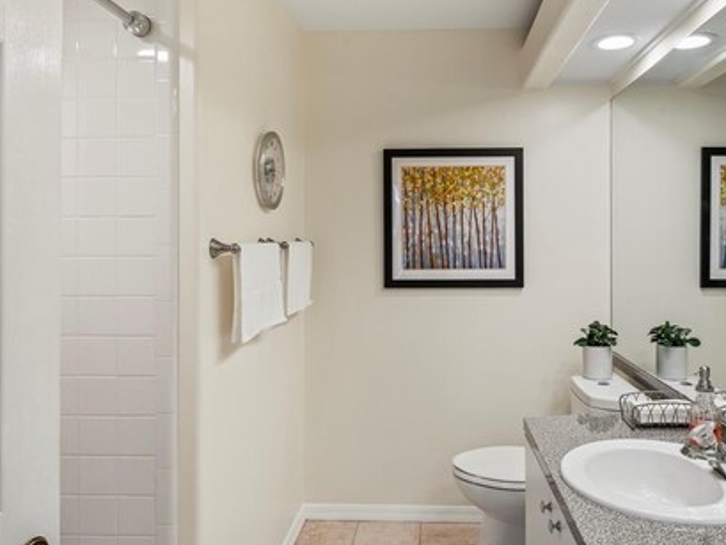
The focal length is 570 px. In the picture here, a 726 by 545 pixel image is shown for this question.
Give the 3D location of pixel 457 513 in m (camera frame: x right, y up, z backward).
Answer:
(0.50, -1.24, -3.01)

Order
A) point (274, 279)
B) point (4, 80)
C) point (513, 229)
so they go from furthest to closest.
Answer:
point (513, 229) → point (274, 279) → point (4, 80)

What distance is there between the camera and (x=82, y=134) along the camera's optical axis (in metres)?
1.92

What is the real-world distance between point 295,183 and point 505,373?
144cm

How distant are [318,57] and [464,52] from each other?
0.76 meters

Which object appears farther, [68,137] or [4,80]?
[68,137]

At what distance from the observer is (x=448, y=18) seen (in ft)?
8.88

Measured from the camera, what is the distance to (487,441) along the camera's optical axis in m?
2.99

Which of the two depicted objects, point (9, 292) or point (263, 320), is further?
point (263, 320)

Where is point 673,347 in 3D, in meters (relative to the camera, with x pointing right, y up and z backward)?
(1.17, -0.28, -2.06)

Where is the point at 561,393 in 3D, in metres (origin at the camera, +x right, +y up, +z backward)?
(1.03, -0.62, -2.90)

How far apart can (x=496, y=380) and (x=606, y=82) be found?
1.63 m

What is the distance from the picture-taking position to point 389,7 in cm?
260

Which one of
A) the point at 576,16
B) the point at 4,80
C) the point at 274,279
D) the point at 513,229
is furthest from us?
the point at 513,229

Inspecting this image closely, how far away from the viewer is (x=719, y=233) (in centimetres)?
175

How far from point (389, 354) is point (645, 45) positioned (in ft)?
6.19

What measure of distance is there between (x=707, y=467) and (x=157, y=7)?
6.62 feet

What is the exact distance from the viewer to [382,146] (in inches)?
116

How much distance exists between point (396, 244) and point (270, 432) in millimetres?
1075

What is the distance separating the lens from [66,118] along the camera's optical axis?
1.93m

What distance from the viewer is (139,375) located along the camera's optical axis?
6.29ft

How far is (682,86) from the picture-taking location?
6.25ft

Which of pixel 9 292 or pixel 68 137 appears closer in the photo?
pixel 9 292
